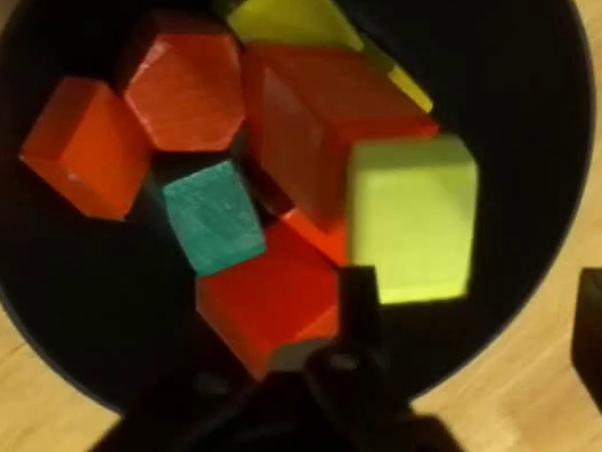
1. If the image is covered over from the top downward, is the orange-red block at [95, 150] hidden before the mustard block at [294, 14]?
No.
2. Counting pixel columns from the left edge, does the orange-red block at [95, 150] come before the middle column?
Yes.
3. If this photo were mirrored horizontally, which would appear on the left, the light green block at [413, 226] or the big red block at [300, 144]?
The light green block.
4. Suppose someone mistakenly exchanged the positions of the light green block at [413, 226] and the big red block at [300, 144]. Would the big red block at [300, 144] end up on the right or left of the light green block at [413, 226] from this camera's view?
Right.
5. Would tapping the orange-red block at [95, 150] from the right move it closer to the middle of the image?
No.
